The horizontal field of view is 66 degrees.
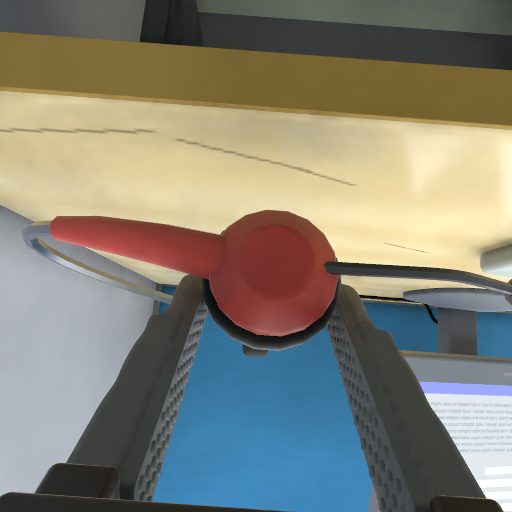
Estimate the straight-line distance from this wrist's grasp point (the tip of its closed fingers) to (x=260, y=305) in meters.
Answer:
0.045

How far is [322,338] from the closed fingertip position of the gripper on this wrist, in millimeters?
634

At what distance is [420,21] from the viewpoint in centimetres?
90.7

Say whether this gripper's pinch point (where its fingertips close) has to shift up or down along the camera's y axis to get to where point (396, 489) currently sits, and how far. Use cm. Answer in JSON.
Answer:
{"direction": "down", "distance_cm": 2.8}

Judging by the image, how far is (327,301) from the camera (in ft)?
0.424

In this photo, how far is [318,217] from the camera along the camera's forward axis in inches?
10.25

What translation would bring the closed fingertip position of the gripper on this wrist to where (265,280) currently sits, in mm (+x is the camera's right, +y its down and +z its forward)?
(-2, -10, -45)

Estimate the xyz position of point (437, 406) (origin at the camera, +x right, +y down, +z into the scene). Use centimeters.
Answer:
(22.6, 18.7, 49.0)

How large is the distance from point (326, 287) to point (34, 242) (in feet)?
0.473

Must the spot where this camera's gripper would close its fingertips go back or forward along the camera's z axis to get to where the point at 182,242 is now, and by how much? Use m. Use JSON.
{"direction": "back", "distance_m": 0.036}

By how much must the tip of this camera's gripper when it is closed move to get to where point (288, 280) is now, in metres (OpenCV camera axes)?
(0.005, -0.010, -0.045)

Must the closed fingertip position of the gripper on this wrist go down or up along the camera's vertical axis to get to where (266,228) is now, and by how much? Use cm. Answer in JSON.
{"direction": "up", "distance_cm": 2.6}

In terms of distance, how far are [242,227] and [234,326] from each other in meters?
0.034

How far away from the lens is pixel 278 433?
2.423ft

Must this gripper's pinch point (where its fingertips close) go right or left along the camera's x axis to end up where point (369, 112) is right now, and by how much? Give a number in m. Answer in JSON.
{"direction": "right", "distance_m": 0.035}

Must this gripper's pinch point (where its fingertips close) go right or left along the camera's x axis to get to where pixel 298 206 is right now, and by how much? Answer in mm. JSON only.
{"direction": "right", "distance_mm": 21}

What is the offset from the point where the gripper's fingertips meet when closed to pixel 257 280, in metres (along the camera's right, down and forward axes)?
(-0.005, -0.010, -0.045)

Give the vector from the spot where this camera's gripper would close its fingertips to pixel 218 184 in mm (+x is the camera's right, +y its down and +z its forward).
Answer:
(-25, -56, 47)

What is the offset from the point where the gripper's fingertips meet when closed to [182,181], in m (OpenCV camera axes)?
(-0.045, -0.058, 0.047)

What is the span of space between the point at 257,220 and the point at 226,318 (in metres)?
0.036
